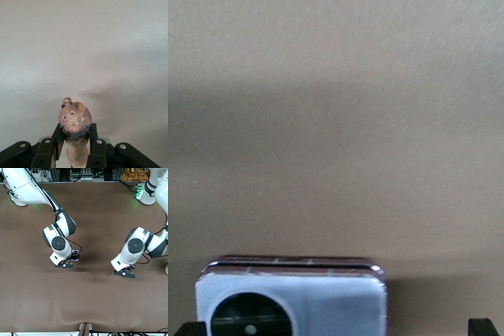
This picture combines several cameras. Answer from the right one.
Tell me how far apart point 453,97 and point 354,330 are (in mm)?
98

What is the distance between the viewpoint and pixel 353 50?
6.47 inches

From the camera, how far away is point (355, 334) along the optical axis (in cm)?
17.2

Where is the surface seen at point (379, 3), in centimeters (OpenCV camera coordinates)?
(1.6, -6.0, 16.0)

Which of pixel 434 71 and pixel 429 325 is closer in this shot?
pixel 434 71

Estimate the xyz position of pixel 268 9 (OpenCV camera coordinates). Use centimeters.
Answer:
(-2.5, -5.8, 16.4)

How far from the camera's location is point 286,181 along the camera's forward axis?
0.18 metres

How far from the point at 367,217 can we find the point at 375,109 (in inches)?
1.72

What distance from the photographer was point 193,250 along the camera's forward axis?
7.43 inches

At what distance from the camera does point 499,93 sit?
0.16 metres

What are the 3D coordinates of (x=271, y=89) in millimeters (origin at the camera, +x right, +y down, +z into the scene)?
(-24, -30, 170)

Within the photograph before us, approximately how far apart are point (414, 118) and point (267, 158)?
2.35 inches

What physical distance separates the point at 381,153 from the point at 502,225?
57 millimetres

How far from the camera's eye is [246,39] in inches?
6.58

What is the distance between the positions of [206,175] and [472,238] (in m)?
0.11

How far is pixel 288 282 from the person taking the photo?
171 mm

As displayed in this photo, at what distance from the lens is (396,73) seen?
0.17 meters

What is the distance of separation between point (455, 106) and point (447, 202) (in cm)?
3.8

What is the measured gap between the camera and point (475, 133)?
0.546 feet
